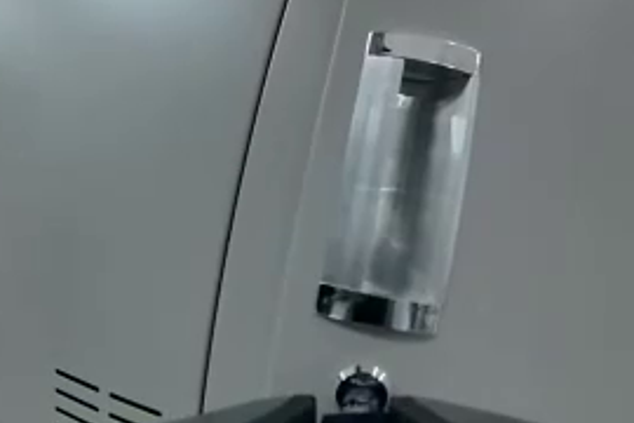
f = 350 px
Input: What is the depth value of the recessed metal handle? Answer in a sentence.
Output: The z-distance from the camera to the recessed metal handle is 132 mm.
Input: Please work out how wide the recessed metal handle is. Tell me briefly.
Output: Edge to edge, the recessed metal handle spans 46 mm.
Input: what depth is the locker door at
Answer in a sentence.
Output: The photo places the locker door at a depth of 122 mm.
